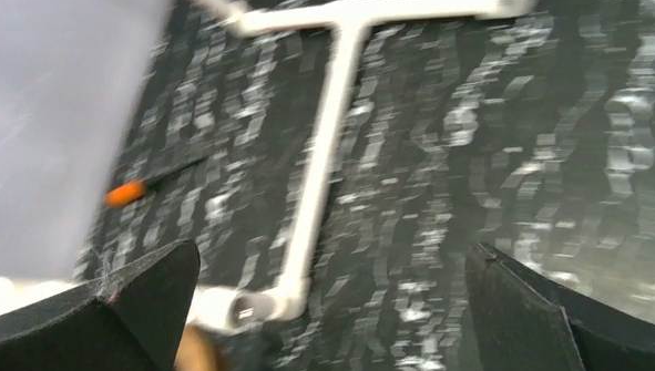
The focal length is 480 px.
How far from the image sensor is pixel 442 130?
52.1cm

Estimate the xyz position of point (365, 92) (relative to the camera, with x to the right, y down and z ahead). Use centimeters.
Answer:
(4.7, -11.3, 58.6)

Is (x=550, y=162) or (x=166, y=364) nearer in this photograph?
(x=166, y=364)

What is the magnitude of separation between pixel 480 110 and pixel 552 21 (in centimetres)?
11.5

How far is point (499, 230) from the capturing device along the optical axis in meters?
0.464

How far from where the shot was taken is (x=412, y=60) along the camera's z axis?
56.2 cm

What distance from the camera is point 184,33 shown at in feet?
2.625

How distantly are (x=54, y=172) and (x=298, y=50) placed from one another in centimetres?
44.5

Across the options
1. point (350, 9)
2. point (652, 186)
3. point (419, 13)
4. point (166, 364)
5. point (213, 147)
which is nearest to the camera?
point (166, 364)

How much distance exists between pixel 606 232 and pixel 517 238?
0.078 meters

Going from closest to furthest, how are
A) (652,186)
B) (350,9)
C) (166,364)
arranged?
1. (166,364)
2. (652,186)
3. (350,9)

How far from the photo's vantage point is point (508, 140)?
481mm

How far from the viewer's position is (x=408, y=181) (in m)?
0.528

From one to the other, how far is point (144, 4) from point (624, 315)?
908 millimetres

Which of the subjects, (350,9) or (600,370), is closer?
(600,370)

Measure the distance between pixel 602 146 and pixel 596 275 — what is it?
0.390 ft

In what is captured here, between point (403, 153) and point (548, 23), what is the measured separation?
20.0cm

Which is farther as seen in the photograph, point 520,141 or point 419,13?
point 419,13

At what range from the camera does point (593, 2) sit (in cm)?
46.8

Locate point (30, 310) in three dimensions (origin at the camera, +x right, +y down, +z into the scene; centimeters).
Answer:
(-5.6, 2.4, 9.2)

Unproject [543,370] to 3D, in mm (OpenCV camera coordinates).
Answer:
(41, 35, 87)

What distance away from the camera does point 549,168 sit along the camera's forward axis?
45.3cm

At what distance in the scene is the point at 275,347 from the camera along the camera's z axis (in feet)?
1.860
